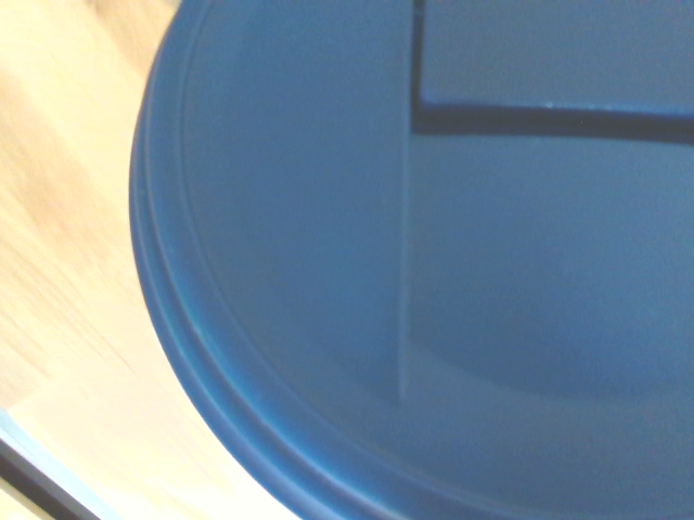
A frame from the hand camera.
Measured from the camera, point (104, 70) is 15.0 inches away.
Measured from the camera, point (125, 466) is 18.5 inches away.
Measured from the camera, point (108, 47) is 14.9 inches away.
